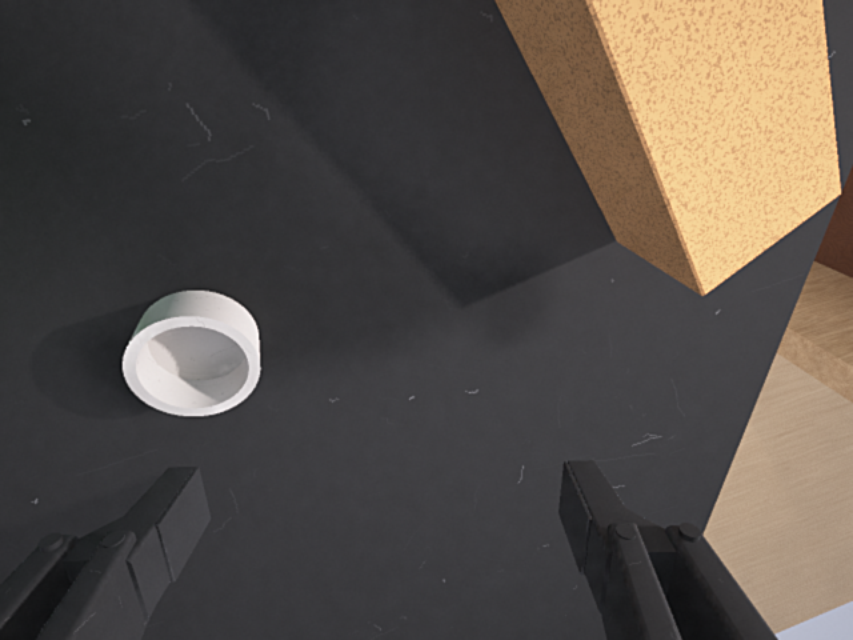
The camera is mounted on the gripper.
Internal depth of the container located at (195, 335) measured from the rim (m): 0.015 metres
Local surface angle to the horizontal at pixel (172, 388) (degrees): 88°
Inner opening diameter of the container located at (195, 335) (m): 0.033 metres
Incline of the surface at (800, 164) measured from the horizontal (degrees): 0°
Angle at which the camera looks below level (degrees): 54°
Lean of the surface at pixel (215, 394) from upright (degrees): 2°
